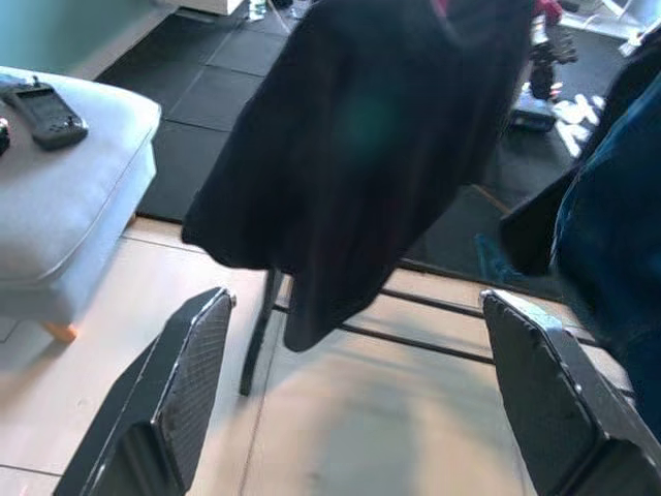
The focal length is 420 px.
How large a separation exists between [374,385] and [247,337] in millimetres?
294

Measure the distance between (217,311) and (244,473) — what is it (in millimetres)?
775

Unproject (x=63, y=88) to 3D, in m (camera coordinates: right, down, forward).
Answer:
(-0.538, -0.316, 0.833)

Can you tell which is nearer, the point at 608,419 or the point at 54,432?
the point at 608,419

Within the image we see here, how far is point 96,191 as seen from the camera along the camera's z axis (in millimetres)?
712

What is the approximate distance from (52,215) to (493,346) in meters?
0.700

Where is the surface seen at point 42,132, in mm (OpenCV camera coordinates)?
(-486, -191, 699)

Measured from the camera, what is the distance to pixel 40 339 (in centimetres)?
83.8

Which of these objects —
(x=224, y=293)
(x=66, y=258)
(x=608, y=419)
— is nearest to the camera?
(x=608, y=419)

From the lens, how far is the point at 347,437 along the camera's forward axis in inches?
32.30

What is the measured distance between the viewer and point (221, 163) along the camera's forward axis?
38.9 cm

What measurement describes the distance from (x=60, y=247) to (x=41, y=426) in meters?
0.359

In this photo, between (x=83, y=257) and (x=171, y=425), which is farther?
(x=83, y=257)

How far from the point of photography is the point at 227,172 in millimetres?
387

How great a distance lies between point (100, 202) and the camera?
0.721 metres

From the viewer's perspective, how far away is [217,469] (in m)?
0.747

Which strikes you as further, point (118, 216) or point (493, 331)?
point (118, 216)

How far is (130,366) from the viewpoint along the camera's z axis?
0.078 meters

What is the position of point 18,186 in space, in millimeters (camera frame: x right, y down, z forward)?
(-482, -92, 640)

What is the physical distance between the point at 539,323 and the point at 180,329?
74 mm

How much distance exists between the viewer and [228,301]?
0.105 meters

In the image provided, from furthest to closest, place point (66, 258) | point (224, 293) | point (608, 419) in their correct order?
1. point (66, 258)
2. point (224, 293)
3. point (608, 419)

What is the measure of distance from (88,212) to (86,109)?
252mm
